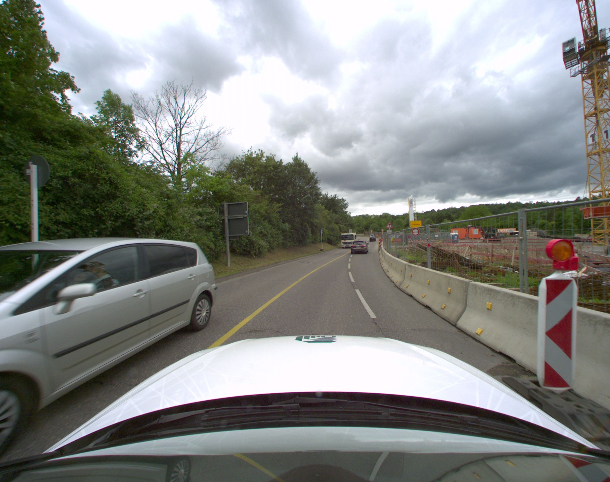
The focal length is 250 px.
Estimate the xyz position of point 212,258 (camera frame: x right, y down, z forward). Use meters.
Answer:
(-1.82, 0.34, 4.93)

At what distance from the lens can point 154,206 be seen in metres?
8.07

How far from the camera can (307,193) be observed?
88.6 ft

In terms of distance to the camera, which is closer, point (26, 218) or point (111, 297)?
point (111, 297)

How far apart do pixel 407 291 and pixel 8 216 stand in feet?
31.4

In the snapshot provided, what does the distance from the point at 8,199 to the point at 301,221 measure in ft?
71.0

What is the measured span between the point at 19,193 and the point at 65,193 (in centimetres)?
127

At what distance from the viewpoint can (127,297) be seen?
9.50ft

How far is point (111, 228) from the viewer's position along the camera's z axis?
280 inches

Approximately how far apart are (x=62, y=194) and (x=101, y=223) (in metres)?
1.35

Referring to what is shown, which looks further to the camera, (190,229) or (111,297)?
(190,229)

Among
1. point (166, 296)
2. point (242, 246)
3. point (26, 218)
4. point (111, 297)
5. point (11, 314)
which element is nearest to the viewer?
point (11, 314)

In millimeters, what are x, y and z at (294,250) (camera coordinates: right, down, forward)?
(-1064, 1007, 26656)

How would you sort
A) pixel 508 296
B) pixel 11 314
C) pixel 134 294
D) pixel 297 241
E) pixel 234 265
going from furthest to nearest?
pixel 297 241 → pixel 234 265 → pixel 508 296 → pixel 134 294 → pixel 11 314

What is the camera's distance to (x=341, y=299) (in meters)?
6.51

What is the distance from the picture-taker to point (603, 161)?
29407mm

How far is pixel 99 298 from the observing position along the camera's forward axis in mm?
2644

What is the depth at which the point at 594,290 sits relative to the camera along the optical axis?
531 centimetres

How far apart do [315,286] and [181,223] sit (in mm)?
6459

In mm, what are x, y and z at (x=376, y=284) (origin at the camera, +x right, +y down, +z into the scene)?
(2537, 1499, 8621)

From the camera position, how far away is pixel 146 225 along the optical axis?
7667 mm

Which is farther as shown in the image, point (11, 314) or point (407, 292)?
point (407, 292)

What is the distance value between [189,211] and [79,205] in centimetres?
579
